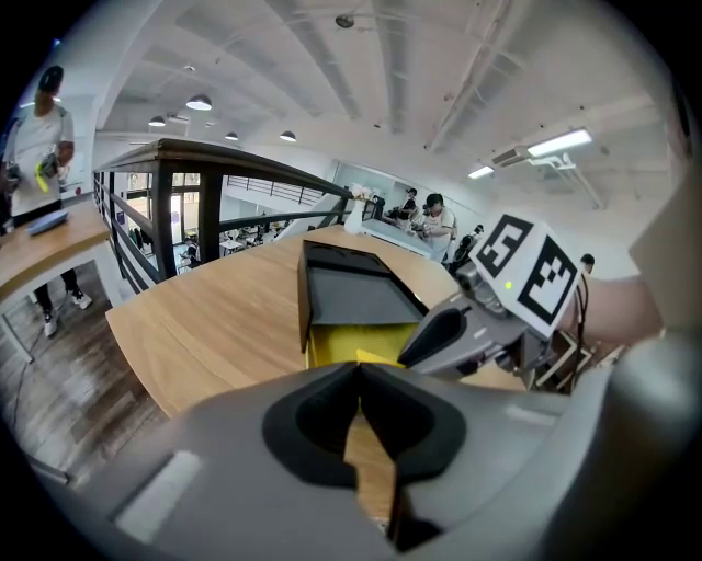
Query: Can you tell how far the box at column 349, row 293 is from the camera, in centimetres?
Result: 27.5 centimetres
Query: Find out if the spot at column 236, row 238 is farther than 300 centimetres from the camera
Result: yes
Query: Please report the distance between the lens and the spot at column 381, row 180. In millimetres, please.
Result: 5049 millimetres
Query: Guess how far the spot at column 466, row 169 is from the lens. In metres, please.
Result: 4.081 metres
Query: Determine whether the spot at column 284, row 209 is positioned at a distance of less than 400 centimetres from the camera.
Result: no
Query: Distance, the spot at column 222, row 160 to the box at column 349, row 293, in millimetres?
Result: 487 millimetres
